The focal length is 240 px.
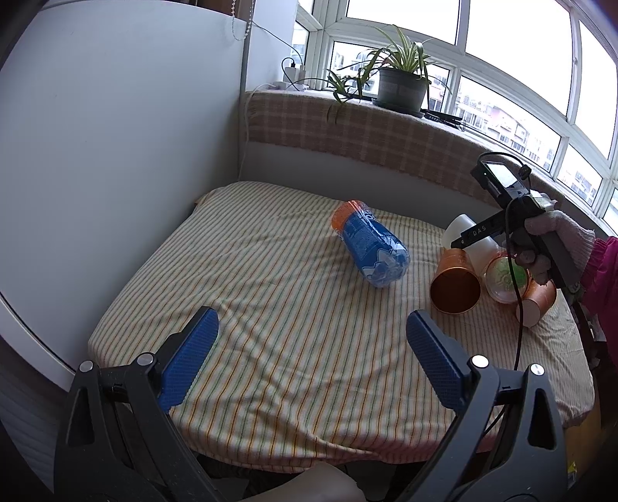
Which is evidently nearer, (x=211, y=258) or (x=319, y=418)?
(x=319, y=418)

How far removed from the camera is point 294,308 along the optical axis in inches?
10.10

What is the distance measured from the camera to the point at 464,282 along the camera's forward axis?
0.897ft

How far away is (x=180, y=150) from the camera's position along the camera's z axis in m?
0.367

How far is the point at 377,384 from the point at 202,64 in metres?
0.558

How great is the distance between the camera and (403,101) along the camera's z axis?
0.487m

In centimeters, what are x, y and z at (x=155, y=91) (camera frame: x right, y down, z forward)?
(-23.9, -23.7, 25.3)

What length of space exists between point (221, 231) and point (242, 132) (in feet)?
1.058

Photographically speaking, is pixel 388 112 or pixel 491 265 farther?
pixel 388 112

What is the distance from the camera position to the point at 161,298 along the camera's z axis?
234 mm

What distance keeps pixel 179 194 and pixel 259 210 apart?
0.169 meters

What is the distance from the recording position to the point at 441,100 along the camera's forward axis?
93.1cm

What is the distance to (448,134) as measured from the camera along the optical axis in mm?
421

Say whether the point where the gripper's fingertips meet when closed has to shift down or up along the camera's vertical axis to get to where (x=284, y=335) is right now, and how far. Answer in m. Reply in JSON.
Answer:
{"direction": "down", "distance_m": 0.057}

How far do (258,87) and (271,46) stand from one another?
0.485 ft

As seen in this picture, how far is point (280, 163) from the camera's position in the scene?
56.5 cm

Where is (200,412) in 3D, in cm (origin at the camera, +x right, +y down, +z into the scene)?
(-9.4, 14.4, 15.0)

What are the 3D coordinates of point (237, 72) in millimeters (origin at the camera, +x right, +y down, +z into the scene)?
(-169, -401, 429)

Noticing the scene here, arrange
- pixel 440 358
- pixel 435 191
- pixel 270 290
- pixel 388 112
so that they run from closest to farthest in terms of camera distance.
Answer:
pixel 440 358 → pixel 270 290 → pixel 388 112 → pixel 435 191

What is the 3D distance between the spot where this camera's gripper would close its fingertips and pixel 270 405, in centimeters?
11.2

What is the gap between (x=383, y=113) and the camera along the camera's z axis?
0.441m

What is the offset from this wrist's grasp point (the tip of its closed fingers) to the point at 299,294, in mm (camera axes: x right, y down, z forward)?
(-12, 23, 141)

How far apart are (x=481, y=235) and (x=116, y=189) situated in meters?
0.512

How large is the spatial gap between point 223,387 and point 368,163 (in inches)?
20.01

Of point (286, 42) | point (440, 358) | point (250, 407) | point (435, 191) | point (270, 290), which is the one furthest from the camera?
point (286, 42)

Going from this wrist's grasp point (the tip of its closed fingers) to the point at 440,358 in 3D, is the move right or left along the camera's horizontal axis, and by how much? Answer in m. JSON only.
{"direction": "right", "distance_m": 0.049}

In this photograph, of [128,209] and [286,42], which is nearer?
[128,209]
